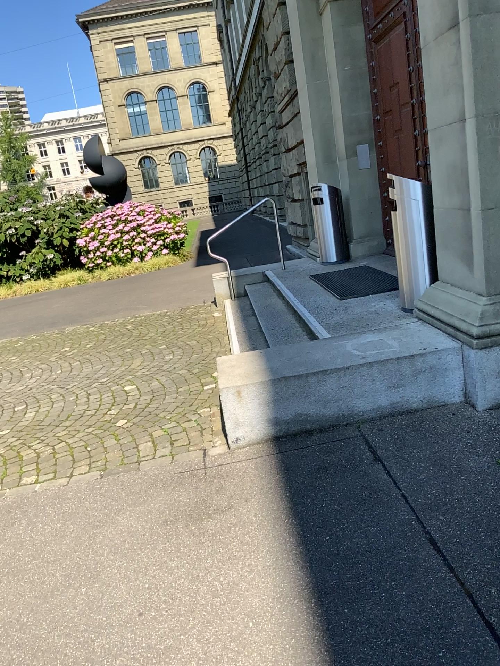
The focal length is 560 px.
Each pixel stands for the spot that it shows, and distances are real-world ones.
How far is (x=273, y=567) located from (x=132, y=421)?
2.11m

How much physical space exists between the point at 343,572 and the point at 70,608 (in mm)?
1112

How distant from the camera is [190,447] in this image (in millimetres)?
3693

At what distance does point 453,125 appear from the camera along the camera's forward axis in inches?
129

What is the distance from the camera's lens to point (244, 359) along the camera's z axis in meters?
3.56

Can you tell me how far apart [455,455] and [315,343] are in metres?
1.18

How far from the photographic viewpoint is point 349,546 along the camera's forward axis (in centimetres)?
233

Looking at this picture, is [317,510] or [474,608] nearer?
[474,608]

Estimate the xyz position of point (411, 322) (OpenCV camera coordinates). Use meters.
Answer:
(1.13, -0.02, 3.89)

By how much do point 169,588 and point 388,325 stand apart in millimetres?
2399

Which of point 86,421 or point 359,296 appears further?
point 359,296

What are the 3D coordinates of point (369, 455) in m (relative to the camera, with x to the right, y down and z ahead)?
(0.65, 0.70, 3.00)

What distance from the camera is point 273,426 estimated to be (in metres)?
3.35

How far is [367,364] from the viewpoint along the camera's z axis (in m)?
3.33

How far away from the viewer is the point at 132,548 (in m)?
2.58

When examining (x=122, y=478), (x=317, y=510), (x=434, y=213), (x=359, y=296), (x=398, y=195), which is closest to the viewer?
(x=317, y=510)

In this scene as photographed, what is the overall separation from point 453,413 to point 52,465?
253 cm

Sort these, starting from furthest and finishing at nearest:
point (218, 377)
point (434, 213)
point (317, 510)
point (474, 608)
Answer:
point (434, 213)
point (218, 377)
point (317, 510)
point (474, 608)

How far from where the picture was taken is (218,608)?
2131 mm

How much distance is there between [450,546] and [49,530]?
1.91m

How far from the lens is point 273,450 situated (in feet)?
10.7

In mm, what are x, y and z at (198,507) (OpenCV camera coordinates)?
(-258, 923, 2832)

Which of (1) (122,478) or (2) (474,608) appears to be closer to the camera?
(2) (474,608)
